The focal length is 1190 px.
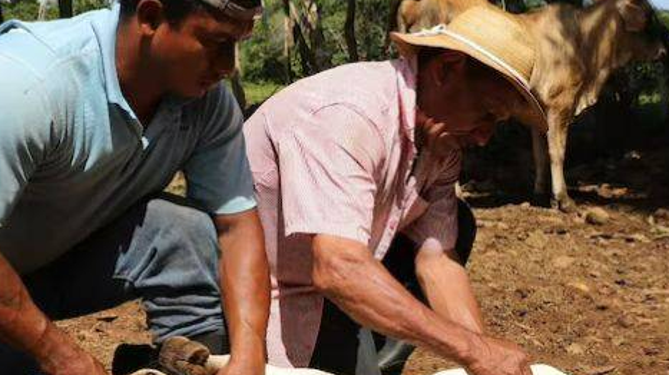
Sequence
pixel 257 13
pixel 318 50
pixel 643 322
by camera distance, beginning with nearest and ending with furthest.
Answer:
pixel 257 13
pixel 643 322
pixel 318 50

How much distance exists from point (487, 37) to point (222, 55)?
0.80m

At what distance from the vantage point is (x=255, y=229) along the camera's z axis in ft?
12.0

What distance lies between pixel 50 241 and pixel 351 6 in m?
9.30

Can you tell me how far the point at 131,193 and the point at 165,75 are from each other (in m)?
0.61

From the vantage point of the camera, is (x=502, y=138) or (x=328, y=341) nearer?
(x=328, y=341)

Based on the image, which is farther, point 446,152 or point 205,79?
point 446,152

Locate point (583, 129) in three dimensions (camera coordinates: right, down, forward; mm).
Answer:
(2717, -632, 12971)

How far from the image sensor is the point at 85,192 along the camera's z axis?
344 cm

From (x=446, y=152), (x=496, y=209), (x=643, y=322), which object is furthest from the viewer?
(x=496, y=209)

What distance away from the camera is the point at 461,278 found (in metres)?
4.01

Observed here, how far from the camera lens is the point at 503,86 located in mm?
3435

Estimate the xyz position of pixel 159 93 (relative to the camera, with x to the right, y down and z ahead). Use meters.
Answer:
(-0.48, -0.26, 3.31)

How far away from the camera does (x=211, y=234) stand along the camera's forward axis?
3.81 meters

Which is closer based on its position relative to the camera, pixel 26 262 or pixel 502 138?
pixel 26 262

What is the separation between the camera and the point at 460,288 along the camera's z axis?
3.99 metres

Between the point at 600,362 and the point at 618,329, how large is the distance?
2.21ft

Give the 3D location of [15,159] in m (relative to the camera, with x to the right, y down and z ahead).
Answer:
(-0.80, -0.07, 2.99)

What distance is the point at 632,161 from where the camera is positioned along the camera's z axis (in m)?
11.6

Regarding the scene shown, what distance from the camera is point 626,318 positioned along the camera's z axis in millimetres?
6085

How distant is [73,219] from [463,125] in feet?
3.90

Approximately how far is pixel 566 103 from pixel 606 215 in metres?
1.38

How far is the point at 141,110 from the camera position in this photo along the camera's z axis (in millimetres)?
3352
